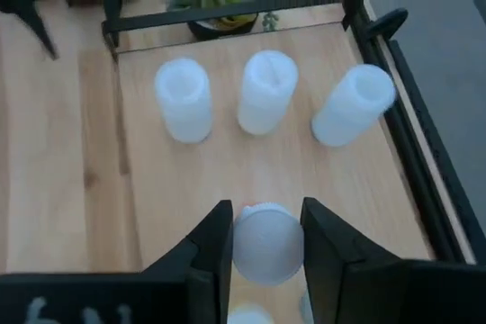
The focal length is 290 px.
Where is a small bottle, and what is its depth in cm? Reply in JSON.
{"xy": [362, 98], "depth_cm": 17.3}
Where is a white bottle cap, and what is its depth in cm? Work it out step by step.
Position in the image: (267, 234)
Edge pixels: (268, 202), (268, 284)
Apparent span = 284 - 202 = 82 px
Physical span: about 2.8 cm
Depth = focal length * physical span / apparent span = 290 * 2.8 / 82 = 9.9 cm
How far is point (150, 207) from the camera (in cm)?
20.6
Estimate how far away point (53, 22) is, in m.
0.42
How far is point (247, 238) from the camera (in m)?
0.10
